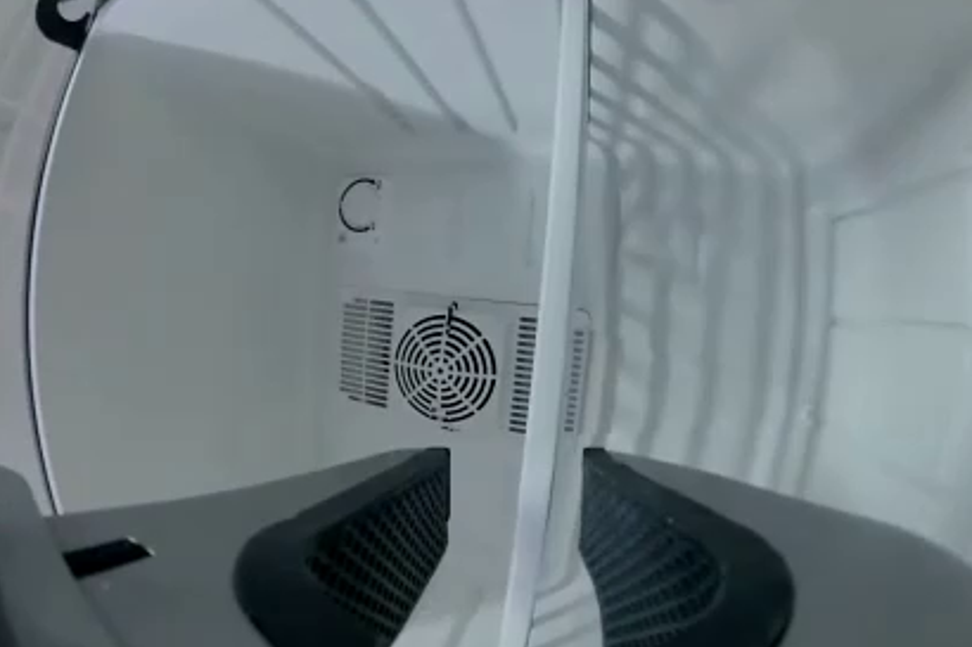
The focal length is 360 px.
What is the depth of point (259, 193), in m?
0.215
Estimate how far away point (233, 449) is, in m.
0.198
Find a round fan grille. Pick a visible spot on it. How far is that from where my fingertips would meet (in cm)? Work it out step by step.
Where the fingertips would meet: pixel (488, 443), depth ≈ 10.7 cm
Round fan grille: pixel (446, 363), depth ≈ 25.0 cm
Forward = object depth - fingertip depth = 25.0 - 10.7 = 14.3 cm
Right of the fingertips ≈ -3.9 cm
Down from the fingertips ≈ 1.1 cm
Straight-line distance = √(forward² + right² + down²) = √(14.3² + (-3.9)² + 1.1²) = 14.9 cm
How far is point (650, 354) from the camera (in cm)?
23.0
